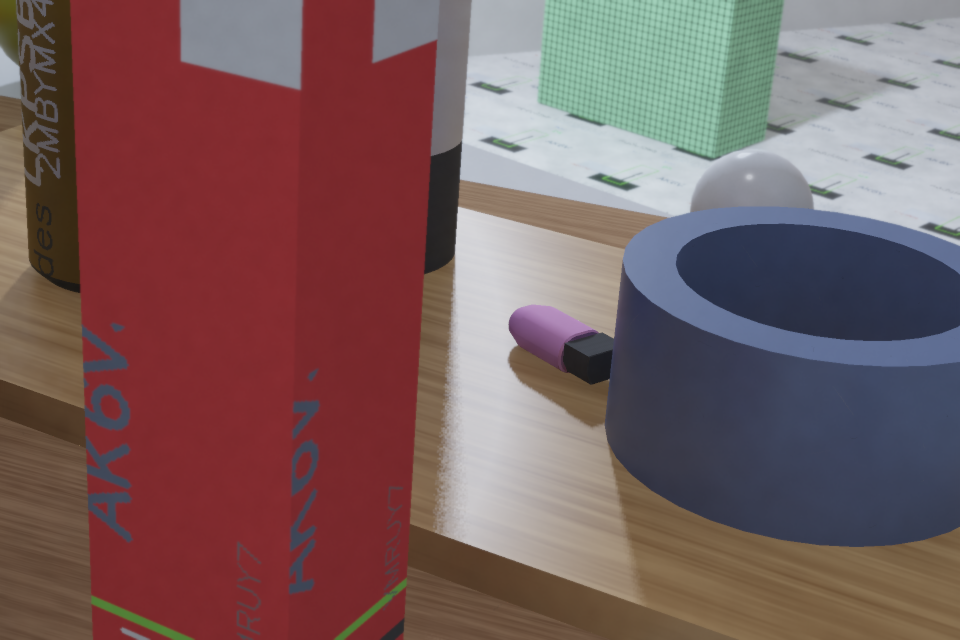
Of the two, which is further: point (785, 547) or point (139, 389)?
point (785, 547)

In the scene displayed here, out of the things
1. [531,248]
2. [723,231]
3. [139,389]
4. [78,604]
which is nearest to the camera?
[139,389]

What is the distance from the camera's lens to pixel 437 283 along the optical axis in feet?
1.727

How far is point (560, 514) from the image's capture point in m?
0.402

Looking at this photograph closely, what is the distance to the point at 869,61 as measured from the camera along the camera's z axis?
379.2cm

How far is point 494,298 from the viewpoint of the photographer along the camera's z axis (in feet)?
1.701

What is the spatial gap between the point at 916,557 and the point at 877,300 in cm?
9.0

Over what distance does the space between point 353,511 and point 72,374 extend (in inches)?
7.34

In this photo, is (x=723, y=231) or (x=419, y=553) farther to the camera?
(x=723, y=231)

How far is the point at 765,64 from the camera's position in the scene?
3.097 m

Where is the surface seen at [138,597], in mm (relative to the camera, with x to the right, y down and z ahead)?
(-61, 50, 297)

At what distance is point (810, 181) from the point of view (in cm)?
298.8

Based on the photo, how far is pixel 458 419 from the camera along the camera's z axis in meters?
0.443

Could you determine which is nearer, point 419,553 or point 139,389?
point 139,389

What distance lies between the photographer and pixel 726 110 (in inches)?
119.85

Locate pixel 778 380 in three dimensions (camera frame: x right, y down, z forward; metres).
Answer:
(0.069, 0.014, 0.382)

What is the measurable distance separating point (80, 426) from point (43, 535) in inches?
1.77

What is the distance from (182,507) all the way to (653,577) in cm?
13.4

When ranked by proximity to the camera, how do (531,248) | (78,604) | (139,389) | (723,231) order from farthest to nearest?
(531,248) > (723,231) > (78,604) > (139,389)

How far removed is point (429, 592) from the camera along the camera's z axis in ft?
1.274

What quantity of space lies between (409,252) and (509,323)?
204 millimetres

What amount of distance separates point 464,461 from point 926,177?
277.3 centimetres

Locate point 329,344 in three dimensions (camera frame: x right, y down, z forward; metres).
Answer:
(-0.024, 0.004, 0.267)
